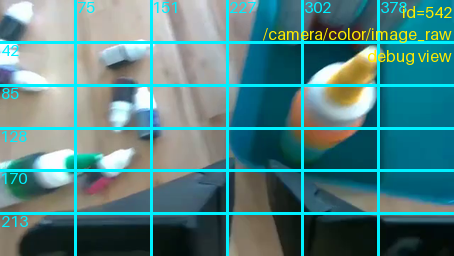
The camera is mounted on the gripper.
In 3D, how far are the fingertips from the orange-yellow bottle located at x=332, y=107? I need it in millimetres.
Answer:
44 millimeters
